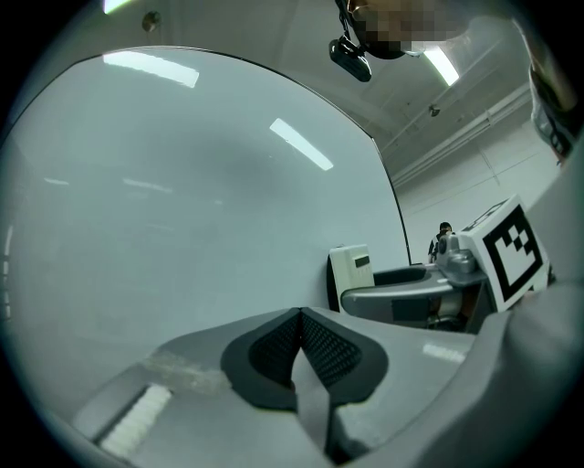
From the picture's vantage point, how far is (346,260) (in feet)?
0.473

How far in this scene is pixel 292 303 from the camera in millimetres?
156

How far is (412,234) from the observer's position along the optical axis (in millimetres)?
2447

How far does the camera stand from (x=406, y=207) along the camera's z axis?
2.577m

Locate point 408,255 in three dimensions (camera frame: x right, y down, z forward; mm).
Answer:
(371, 65, 369)

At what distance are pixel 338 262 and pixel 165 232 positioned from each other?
180 millimetres

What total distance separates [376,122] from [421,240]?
2.598 meters

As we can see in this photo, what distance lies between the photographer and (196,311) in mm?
105

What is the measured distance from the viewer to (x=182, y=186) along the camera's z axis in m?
0.119

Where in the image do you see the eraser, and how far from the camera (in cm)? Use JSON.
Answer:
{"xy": [351, 275], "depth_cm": 14.0}

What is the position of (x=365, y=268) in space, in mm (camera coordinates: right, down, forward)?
(84, 39, 149)

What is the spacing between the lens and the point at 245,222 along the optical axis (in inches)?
5.82

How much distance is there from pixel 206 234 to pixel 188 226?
0.067ft

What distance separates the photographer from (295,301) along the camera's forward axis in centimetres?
15.8
